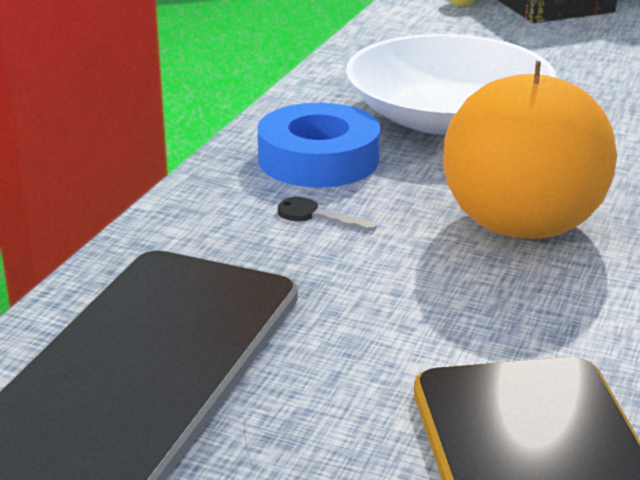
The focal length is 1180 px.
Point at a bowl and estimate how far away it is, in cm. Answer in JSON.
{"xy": [433, 75], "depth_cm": 70.7}
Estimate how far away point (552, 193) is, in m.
0.514
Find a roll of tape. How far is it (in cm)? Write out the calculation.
Location: (318, 156)
Edge pixels: (258, 145), (379, 145)
Size in pixels = 379 - 258 = 121 px
Physical size: about 6.2 cm
Distance = focal length * physical size / size in pixels = 1180 * 6.2 / 121 = 60.5 cm
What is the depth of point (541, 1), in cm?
80.4
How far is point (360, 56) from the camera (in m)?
0.684
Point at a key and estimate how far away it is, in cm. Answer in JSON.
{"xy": [311, 210], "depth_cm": 57.2}
